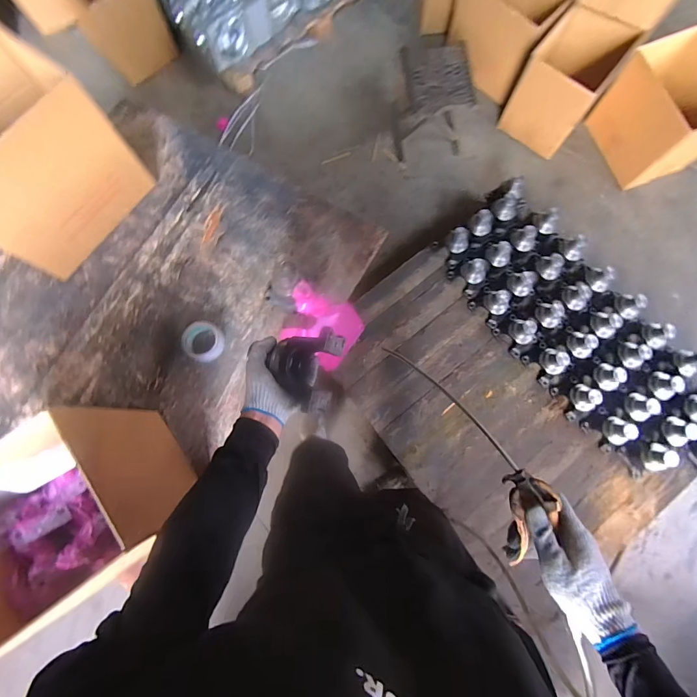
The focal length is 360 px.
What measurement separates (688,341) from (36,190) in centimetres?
221.1

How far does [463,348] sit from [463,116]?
1002 millimetres

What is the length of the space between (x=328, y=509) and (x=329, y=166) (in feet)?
4.92

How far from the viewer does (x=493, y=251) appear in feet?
4.27

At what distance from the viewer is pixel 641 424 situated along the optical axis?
1.15 m

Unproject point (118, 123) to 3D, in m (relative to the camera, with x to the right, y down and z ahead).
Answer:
(-0.686, -0.668, 1.085)

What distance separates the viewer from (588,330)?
125.8cm

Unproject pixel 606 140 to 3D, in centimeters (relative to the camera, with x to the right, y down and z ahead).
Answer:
(104.3, -83.8, 147.1)

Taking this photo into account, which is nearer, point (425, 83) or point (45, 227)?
point (45, 227)

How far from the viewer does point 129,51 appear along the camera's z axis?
1533 millimetres

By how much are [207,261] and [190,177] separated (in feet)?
0.89

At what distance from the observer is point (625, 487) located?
1174 mm

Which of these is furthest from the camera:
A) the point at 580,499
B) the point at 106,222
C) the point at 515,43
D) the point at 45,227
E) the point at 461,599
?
the point at 515,43

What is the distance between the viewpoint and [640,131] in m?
1.36

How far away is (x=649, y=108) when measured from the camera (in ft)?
4.30

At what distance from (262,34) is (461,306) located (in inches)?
56.39

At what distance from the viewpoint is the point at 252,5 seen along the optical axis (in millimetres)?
1430

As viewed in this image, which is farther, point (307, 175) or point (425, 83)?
point (307, 175)

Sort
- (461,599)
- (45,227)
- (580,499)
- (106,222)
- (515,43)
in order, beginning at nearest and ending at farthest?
(461,599) → (45,227) → (106,222) → (580,499) → (515,43)

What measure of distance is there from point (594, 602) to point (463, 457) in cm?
89.1

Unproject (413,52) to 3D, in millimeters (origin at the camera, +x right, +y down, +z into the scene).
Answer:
(253, -1154, 1424)

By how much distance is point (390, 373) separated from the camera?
129.7 cm

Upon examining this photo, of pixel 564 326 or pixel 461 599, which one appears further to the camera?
pixel 564 326
